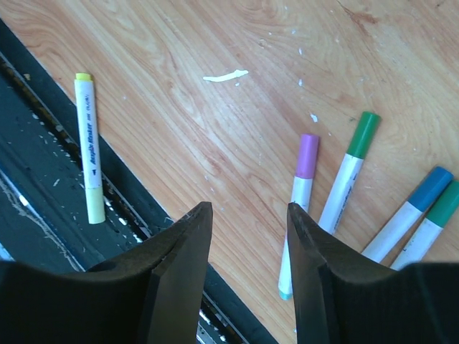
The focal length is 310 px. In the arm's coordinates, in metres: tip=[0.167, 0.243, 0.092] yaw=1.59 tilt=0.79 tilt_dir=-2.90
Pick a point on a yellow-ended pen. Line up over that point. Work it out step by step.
Yellow-ended pen: at (84, 84)
Spot straight below the gripper: (277, 186)
Error right in the image ≈ -0.153 m
Error up in the image ≈ 0.078 m
Image right, in the arm's axes = (cos(yaw), sin(yaw)) = (cos(1.59), sin(1.59)) = (-0.019, 1.000)
Image up, in the arm's axes = (-sin(yaw), cos(yaw)) = (-1.000, -0.019)
Move = error right * image right + error up * image up = -0.153 * (-0.019, 1.000) + 0.078 * (-1.000, -0.019) = (-0.075, -0.154) m
Target = tip + move = (0.167, 0.243) + (-0.075, -0.154) = (0.092, 0.089) m
Distance to move = sqrt((-0.075)^2 + (-0.154)^2) = 0.171 m
Lined up already (within 0.02 m)? 0.171 >= 0.02, so no
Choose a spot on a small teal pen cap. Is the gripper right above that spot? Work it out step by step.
Small teal pen cap: at (428, 191)
Spot straight below the gripper: (277, 186)
Error right in the image ≈ 0.100 m
Error up in the image ≈ 0.001 m
Image right, in the arm's axes = (cos(yaw), sin(yaw)) = (cos(1.59), sin(1.59)) = (-0.019, 1.000)
Image up, in the arm's axes = (-sin(yaw), cos(yaw)) = (-1.000, -0.019)
Move = error right * image right + error up * image up = 0.100 * (-0.019, 1.000) + 0.001 * (-1.000, -0.019) = (-0.003, 0.100) m
Target = tip + move = (0.167, 0.243) + (-0.003, 0.100) = (0.164, 0.343) m
Distance to move = sqrt((-0.003)^2 + 0.100^2) = 0.100 m
Lined up (within 0.02 m)? 0.100 >= 0.02, so no
